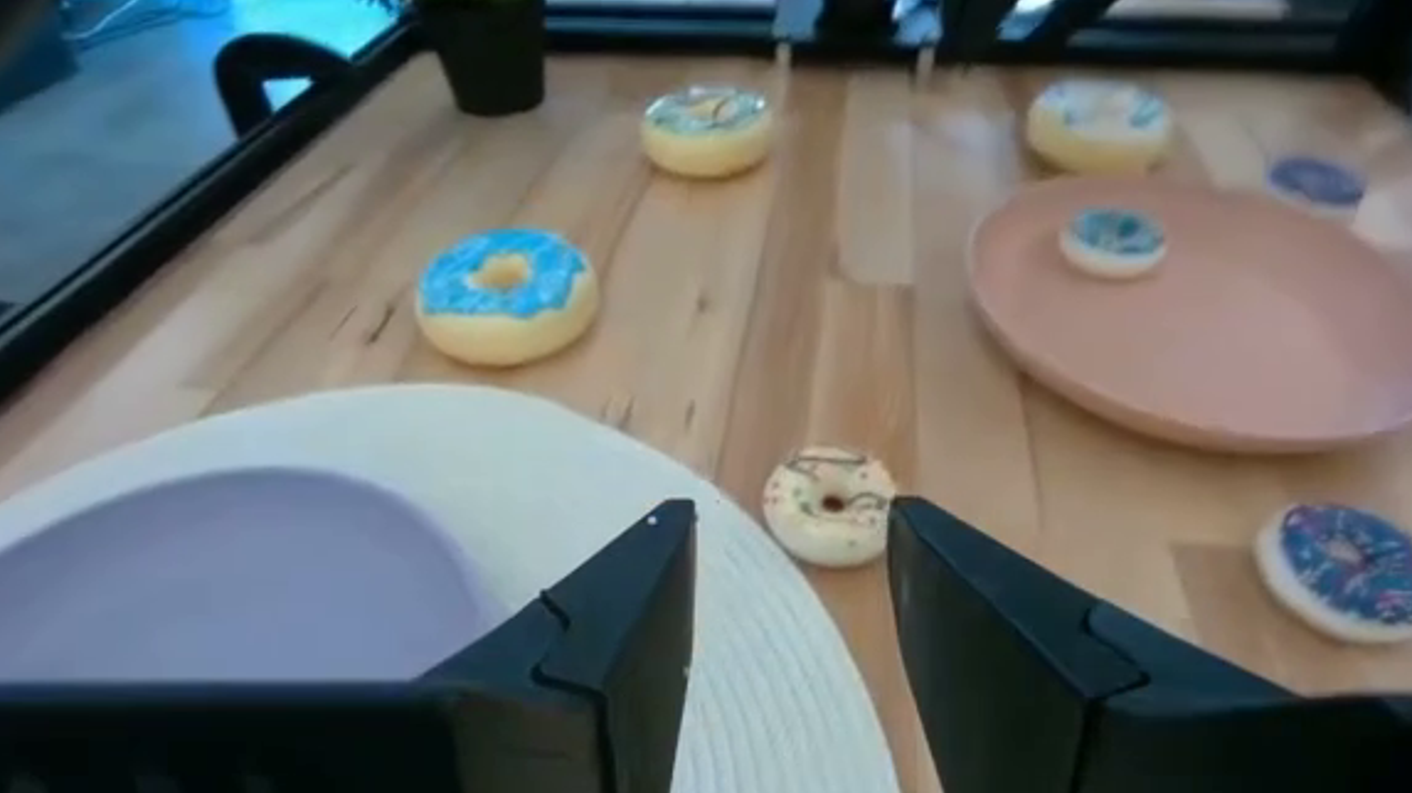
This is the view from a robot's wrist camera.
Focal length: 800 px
Operator: Does the width of the cream mini donut near (706, 121) exceed 6.4 in? Return JSON.
Robot: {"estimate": false}
Operator: Give your best guess for how wide the small donut near (508, 289) is. Give it in inches. Roughly is fine. Return JSON.
Robot: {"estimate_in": 3}
Operator: From where this photo was taken, how far away is the small donut near (508, 289)? Give it in inches. Roughly is fine. Return JSON.
Robot: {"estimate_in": 14}
Operator: what's the real distance the lilac plate near (257, 575) to the small donut near (508, 289)
Give it in inches. Roughly is fine. Return JSON.
Robot: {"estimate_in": 6}
Operator: how far away is the blue donut near (454, 294) from the cream mini donut near (706, 121)
Give it in inches. Roughly is fine. Return JSON.
Robot: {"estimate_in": 8}
